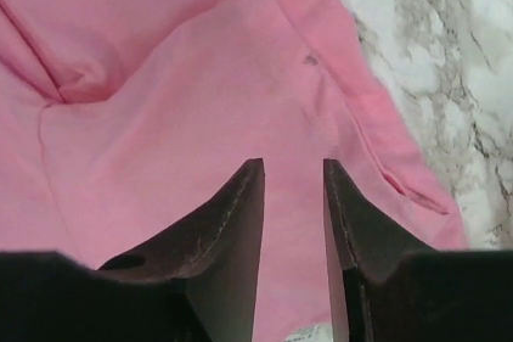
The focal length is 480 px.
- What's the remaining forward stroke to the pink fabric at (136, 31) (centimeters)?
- 7.3 cm
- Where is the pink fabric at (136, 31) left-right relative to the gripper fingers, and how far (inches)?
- left: 2.6 in
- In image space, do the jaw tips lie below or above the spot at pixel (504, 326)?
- above
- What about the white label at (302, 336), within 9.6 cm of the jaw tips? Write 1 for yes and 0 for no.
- 0
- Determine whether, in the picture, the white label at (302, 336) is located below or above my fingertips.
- below
